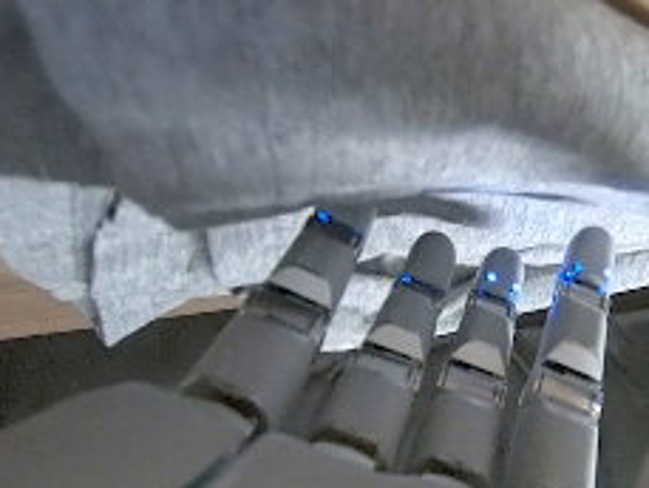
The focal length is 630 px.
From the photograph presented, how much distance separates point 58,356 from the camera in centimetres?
40.5

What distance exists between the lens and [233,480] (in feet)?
0.23

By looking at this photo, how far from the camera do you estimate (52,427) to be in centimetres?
7.4

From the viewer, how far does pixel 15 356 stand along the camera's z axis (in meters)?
0.40

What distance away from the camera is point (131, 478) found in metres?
0.07

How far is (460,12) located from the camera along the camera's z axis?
9.0cm

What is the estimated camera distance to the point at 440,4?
89 millimetres
